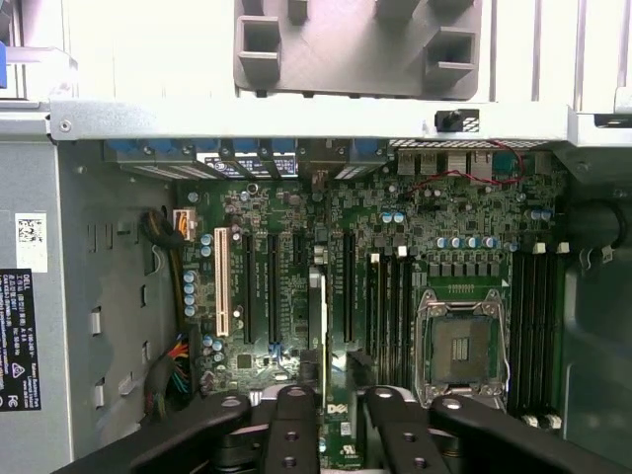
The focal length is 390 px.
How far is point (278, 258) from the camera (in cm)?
31.8
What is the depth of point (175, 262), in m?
0.307
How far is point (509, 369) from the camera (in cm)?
32.6
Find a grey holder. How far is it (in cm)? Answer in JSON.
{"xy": [355, 49], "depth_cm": 32.5}
